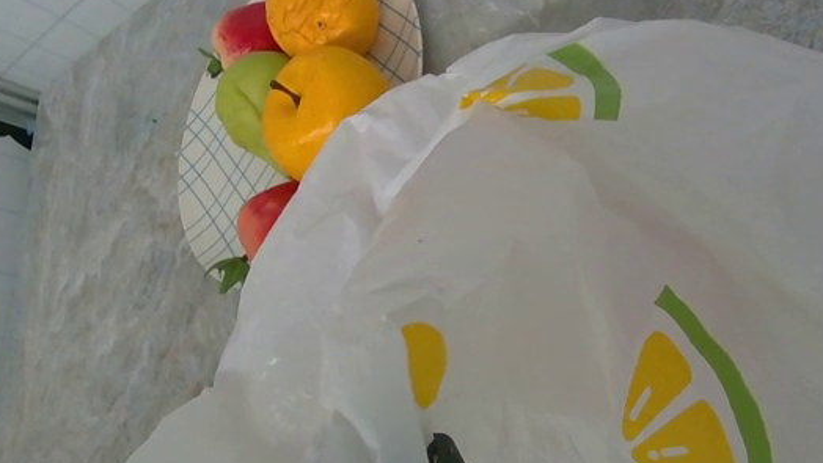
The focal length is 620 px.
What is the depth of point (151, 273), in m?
0.532
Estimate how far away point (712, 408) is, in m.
0.190
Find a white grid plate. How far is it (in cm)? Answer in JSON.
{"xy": [220, 173], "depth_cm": 48.5}
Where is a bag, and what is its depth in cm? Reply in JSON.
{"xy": [597, 255], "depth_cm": 18.9}
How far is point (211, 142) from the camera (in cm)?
50.3
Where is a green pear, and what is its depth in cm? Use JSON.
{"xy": [244, 85], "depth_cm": 37.9}
